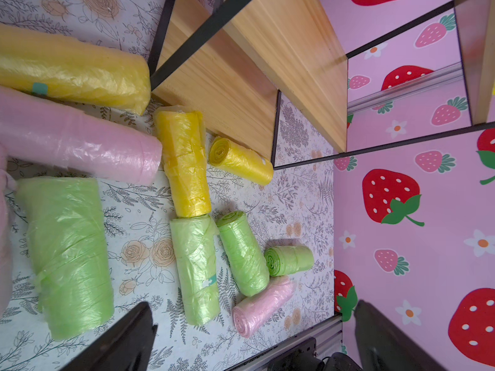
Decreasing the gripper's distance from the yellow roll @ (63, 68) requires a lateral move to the left.
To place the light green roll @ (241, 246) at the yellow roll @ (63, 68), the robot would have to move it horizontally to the left in the image.
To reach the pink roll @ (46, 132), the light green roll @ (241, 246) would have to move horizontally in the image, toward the left.
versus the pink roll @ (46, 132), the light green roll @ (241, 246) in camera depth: farther
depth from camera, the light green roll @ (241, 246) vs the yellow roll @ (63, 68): farther
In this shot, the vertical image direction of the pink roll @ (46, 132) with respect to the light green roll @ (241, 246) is up.
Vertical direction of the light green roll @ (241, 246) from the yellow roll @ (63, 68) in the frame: down
